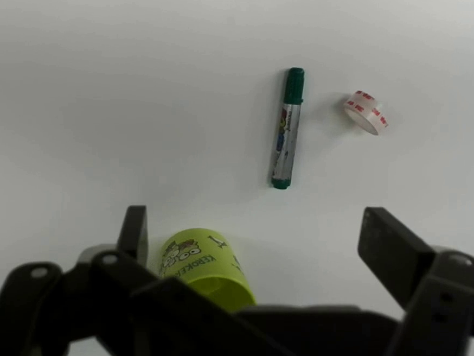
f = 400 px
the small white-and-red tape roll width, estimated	1.7 inches
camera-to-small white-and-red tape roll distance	14.3 inches
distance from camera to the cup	14.2 inches
